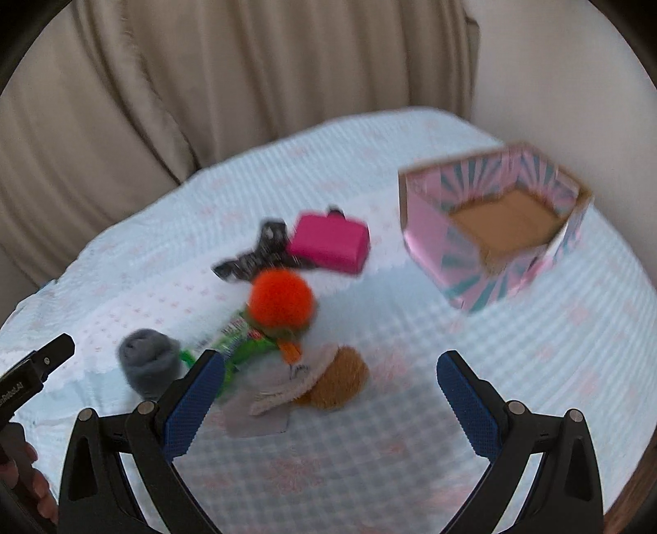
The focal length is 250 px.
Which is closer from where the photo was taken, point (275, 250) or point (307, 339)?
point (307, 339)

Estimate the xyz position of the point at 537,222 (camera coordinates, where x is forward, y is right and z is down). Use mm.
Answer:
(299, 344, -96)

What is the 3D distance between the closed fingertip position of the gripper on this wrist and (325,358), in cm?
10.2

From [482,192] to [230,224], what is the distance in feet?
1.421

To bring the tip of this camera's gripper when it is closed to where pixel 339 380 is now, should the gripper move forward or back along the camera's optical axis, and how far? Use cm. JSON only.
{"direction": "forward", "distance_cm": 8.6}

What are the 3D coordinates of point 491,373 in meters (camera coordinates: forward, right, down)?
(0.206, 0.168, 0.094)

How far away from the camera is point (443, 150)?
472 millimetres

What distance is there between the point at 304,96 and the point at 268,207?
0.467 meters

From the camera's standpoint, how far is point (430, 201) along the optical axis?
241 millimetres

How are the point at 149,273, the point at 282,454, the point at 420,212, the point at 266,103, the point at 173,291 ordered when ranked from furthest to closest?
the point at 266,103 > the point at 149,273 > the point at 173,291 > the point at 420,212 > the point at 282,454

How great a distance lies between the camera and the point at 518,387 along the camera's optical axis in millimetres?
187

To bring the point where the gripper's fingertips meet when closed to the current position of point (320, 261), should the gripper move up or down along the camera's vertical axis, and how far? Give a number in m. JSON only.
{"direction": "up", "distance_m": 0.061}

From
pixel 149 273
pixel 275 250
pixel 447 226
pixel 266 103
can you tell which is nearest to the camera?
pixel 447 226

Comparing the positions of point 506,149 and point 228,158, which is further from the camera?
point 228,158

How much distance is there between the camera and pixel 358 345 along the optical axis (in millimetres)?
258

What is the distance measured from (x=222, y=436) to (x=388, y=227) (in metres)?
0.344

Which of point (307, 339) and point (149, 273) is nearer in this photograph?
point (307, 339)

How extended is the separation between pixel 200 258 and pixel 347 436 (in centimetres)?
34.7

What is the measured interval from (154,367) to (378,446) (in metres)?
0.256

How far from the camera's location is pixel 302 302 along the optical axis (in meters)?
0.256

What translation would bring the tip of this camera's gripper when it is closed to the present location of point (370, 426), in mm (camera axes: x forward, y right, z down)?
(75, 38, 99)

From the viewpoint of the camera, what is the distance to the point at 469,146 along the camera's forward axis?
473mm

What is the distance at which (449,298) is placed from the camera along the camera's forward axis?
0.889ft

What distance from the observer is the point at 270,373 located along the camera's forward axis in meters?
0.253

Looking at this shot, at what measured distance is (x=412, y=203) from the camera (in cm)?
27.7

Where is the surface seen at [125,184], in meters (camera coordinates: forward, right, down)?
(0.543, -0.623, -0.298)

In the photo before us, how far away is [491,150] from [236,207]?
0.462 metres
